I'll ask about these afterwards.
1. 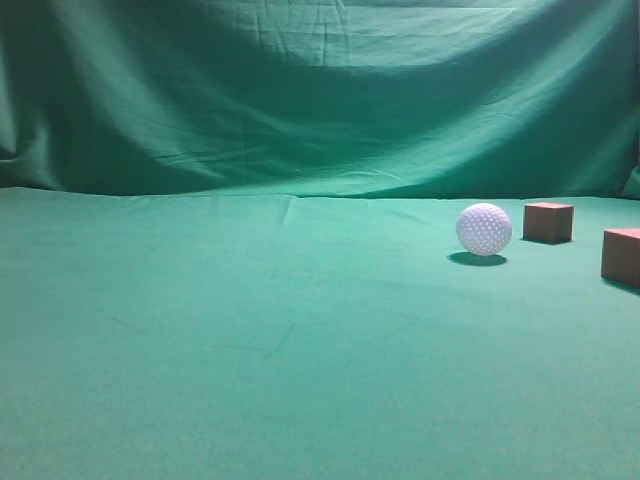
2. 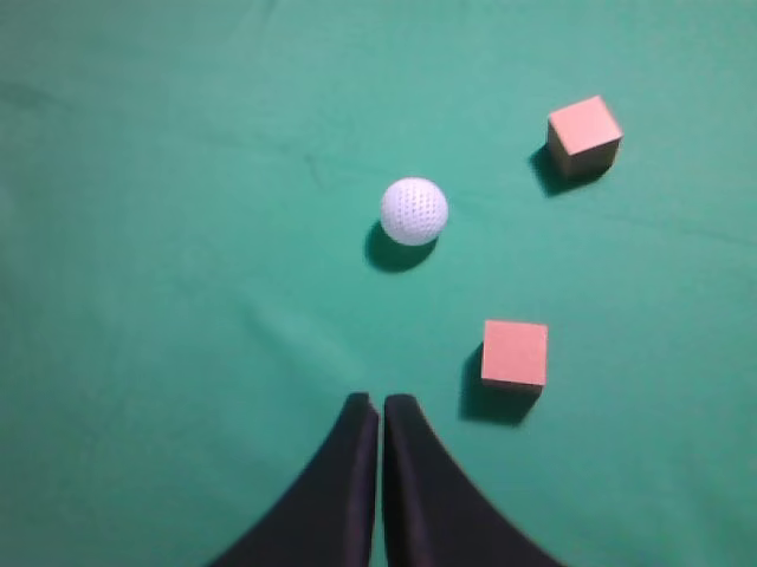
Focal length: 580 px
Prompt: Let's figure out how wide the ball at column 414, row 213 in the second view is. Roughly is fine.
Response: 40 millimeters.

